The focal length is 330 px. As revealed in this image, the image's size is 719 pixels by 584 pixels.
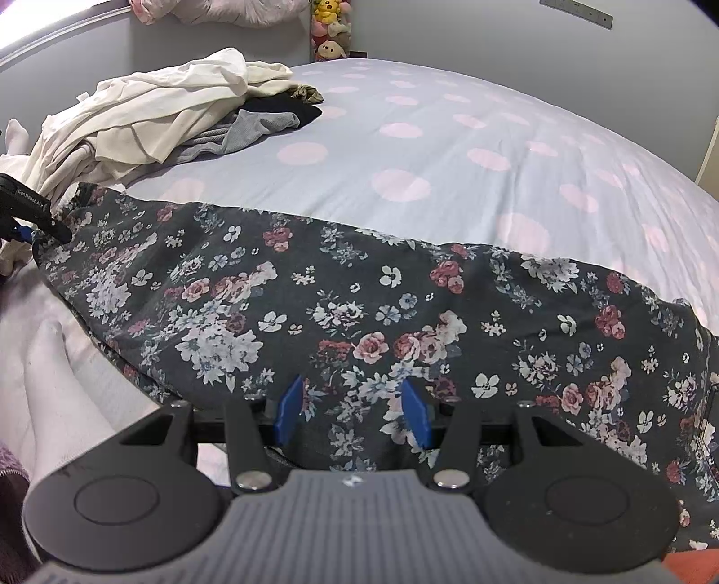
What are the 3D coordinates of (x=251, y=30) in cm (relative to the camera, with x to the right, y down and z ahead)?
(-51.7, -143.3, 127.3)

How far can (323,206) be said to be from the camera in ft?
1.09

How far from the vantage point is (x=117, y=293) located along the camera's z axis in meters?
0.25

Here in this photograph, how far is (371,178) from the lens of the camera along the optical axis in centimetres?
37.3

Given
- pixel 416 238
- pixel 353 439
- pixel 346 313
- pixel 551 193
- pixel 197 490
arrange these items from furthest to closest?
pixel 551 193, pixel 416 238, pixel 346 313, pixel 353 439, pixel 197 490

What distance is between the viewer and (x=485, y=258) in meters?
0.26

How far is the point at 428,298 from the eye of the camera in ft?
0.79

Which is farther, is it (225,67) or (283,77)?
(283,77)

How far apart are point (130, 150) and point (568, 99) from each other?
5.825ft

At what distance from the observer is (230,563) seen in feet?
0.12

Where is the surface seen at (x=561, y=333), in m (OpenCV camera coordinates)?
(0.159, 0.020, 0.223)

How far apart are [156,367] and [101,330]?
0.254ft

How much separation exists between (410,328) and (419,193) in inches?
7.39

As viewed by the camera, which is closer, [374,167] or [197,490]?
[197,490]

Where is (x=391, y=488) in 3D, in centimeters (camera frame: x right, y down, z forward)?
(0.7, 3.3, 5.6)

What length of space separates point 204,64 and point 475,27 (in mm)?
1567

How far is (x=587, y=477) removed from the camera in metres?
0.05

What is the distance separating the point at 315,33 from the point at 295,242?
2033mm

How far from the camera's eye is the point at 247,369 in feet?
0.68

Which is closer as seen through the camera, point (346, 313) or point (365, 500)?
point (365, 500)

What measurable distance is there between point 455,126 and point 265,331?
1.658 ft

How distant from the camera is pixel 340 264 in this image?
0.863 ft

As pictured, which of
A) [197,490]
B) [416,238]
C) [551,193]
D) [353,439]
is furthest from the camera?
[551,193]
